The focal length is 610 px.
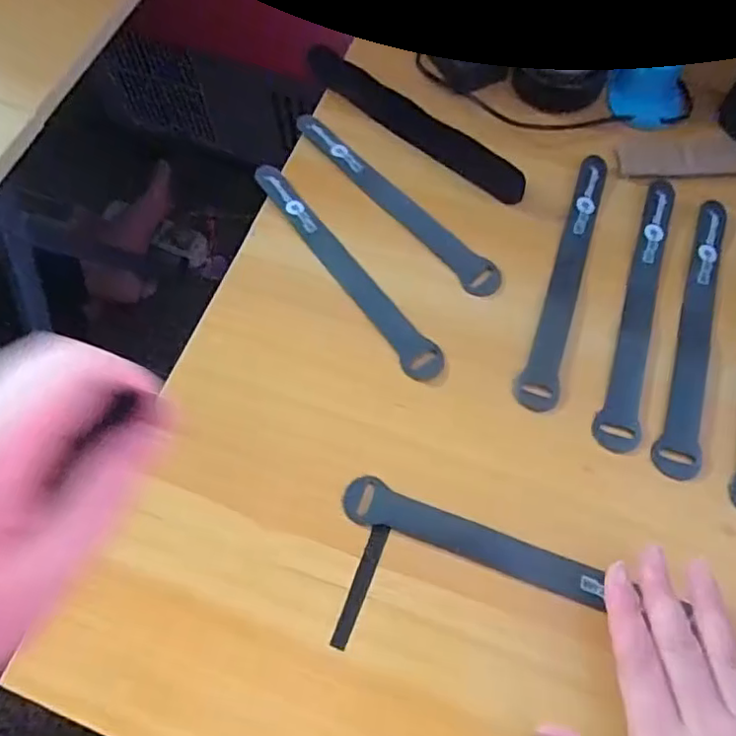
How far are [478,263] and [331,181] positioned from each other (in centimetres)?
12.9

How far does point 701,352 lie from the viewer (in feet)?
1.256

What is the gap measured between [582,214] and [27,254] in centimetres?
58.4

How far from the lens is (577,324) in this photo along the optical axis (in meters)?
0.398

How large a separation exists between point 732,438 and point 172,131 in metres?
0.877

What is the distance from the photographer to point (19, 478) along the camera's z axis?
172 mm

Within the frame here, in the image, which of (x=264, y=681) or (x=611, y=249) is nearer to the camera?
(x=264, y=681)

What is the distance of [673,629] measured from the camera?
0.928ft

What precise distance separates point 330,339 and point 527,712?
0.742ft

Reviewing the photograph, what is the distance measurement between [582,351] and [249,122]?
794mm

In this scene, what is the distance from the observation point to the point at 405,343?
38.4cm

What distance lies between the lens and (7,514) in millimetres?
169

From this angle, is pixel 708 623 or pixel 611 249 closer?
pixel 708 623

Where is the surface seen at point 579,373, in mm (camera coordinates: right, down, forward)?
(133, 3, 380)

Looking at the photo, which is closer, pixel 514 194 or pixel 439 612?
pixel 439 612

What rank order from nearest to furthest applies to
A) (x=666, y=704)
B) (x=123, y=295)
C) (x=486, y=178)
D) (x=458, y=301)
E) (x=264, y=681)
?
(x=666, y=704) < (x=264, y=681) < (x=458, y=301) < (x=486, y=178) < (x=123, y=295)

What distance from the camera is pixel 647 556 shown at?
0.997 feet

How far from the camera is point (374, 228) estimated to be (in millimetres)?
433

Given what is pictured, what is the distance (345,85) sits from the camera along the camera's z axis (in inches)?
20.30

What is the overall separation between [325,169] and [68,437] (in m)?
0.332

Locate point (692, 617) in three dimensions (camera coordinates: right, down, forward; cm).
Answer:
(15.4, 11.8, 28.8)

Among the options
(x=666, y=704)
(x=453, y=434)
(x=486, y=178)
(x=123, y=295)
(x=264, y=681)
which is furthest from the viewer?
(x=123, y=295)

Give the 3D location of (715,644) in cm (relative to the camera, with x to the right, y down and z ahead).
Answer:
(16.0, 12.7, 27.9)
